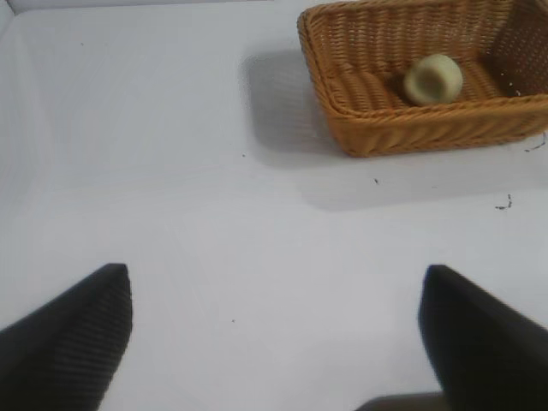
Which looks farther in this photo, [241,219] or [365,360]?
[241,219]

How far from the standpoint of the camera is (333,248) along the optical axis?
374 millimetres

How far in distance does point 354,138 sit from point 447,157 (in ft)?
0.355

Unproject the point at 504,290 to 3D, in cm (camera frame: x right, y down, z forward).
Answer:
(17.8, 7.6, 35.2)

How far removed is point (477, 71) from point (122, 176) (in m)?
0.402

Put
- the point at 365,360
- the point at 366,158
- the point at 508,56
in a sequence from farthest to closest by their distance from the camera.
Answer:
1. the point at 508,56
2. the point at 366,158
3. the point at 365,360

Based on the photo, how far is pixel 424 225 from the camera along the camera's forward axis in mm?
389

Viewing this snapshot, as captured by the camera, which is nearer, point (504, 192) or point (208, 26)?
point (504, 192)

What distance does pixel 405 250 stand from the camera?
37.4 centimetres

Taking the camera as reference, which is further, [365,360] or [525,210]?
[525,210]

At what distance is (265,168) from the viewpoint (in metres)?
0.429

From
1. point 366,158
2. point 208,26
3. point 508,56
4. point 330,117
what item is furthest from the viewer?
point 208,26

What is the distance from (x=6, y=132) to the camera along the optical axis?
46.2cm

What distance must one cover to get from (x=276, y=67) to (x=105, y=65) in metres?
0.202

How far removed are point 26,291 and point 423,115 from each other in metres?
0.347

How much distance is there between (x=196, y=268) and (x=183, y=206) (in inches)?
2.59

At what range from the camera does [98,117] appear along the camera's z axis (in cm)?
47.4

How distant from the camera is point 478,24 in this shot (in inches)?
19.46

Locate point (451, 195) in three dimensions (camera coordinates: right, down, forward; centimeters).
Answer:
(15.8, 0.1, 40.8)

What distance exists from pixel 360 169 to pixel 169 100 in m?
0.224

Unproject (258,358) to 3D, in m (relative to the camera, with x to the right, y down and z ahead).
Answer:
(-0.015, 0.119, 0.321)

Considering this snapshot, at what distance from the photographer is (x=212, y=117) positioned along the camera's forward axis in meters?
0.474

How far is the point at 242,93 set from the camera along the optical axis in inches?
19.57
